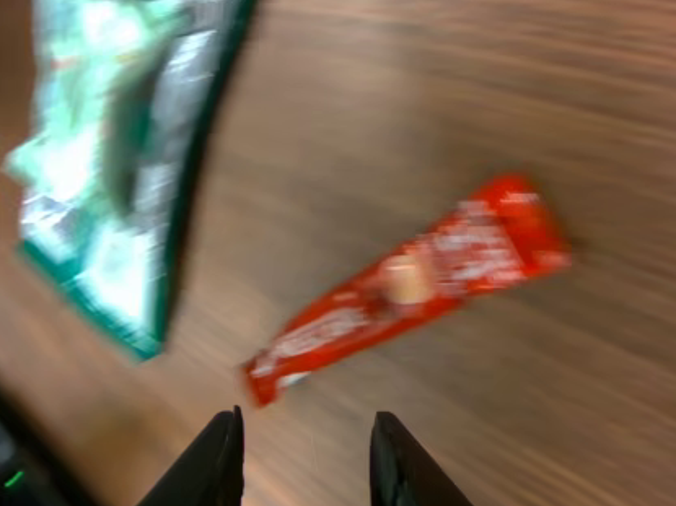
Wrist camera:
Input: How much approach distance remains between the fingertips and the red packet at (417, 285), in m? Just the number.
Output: 0.095
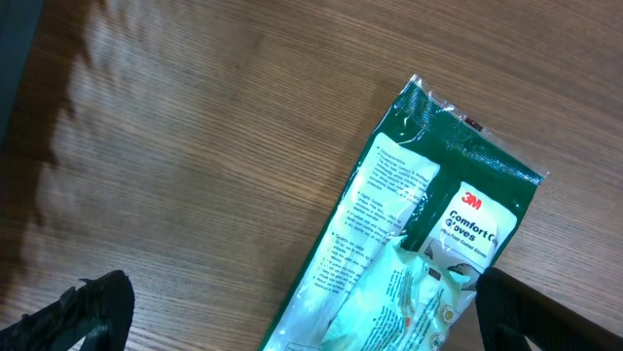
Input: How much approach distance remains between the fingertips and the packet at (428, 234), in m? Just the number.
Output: 0.118
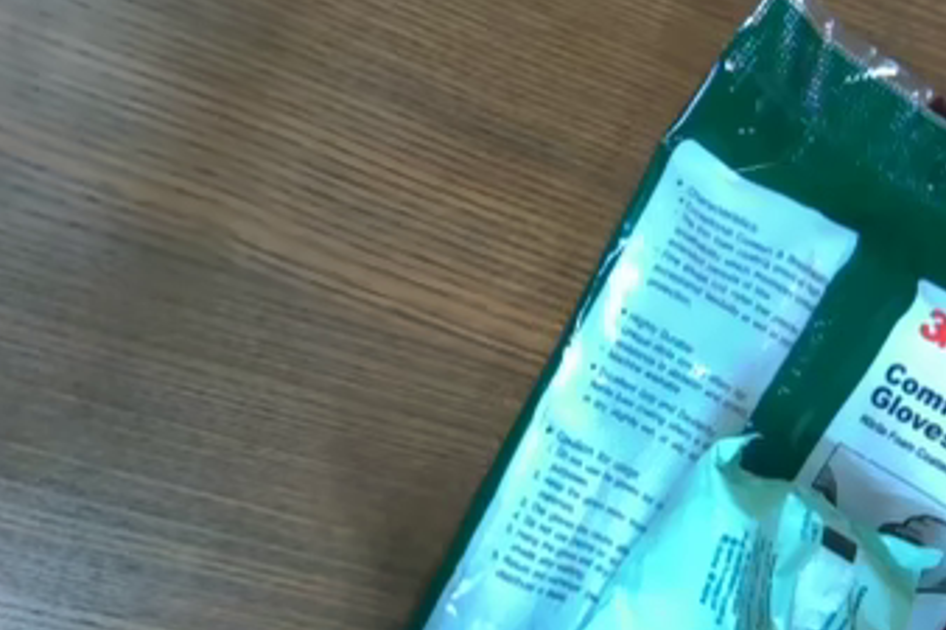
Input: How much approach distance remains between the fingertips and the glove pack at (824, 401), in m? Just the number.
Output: 0.121
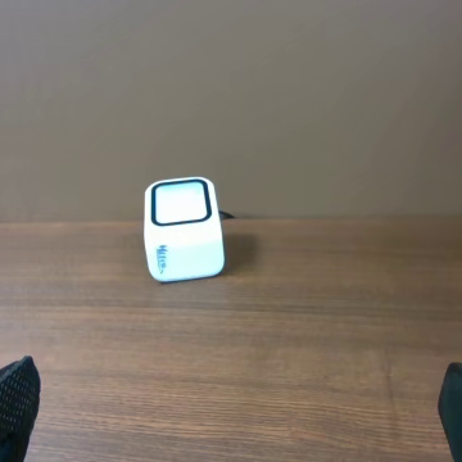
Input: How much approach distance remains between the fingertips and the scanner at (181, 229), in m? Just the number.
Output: 0.368
